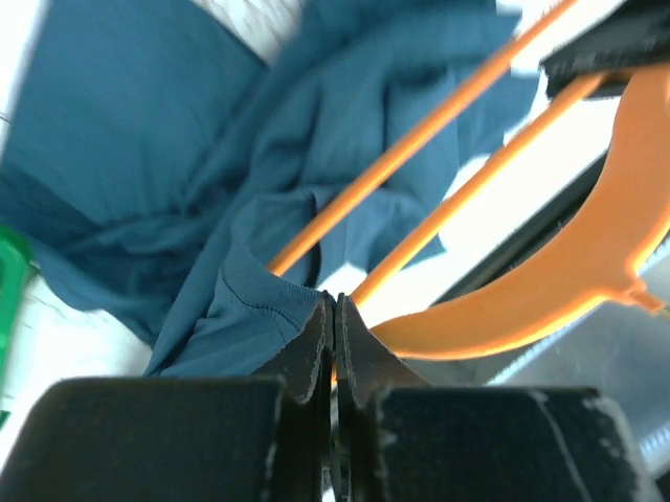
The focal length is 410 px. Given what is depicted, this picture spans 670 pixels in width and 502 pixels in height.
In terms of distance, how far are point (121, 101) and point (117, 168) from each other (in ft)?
0.146

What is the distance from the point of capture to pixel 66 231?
0.928 ft

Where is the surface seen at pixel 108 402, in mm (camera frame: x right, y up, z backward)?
(-19, -12, -34)

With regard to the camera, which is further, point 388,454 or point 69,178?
point 69,178

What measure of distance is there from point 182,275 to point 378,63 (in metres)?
0.200

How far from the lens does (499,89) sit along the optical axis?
28.5cm

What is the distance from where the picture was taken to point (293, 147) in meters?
0.259

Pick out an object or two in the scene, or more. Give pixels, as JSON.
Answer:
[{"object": "collar hem", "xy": [251, 303]}]

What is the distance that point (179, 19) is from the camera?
0.798ft

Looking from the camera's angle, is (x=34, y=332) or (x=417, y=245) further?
(x=34, y=332)

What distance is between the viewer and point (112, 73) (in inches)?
9.76

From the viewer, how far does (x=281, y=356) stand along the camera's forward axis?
9.1 cm

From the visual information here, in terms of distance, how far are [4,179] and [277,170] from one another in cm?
17.4

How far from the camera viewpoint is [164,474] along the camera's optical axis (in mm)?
30

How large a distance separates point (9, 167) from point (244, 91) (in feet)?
0.509

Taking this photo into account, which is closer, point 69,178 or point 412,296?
point 69,178

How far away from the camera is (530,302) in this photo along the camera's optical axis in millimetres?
118

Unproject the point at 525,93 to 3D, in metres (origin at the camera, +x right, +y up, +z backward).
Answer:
(0.133, 0.115, -0.293)
